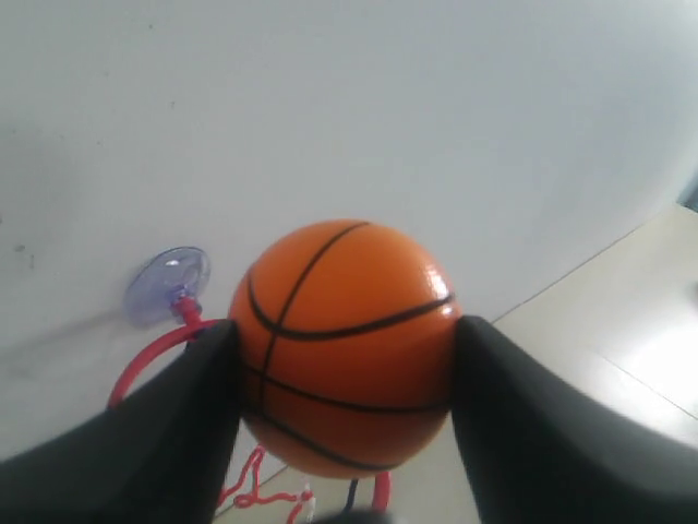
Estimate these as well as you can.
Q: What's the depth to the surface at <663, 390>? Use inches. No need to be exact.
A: About 29 in from the camera.
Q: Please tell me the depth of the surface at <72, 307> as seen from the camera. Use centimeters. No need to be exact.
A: Close to 20 cm.
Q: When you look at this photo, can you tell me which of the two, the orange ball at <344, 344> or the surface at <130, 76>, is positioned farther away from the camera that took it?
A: The surface at <130, 76> is deeper.
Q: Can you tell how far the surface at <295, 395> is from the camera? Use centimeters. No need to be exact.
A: That's 11 cm.
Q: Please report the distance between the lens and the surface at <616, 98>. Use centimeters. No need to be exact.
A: Somewhere near 56 cm.
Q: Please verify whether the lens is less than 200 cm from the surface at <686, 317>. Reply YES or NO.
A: YES
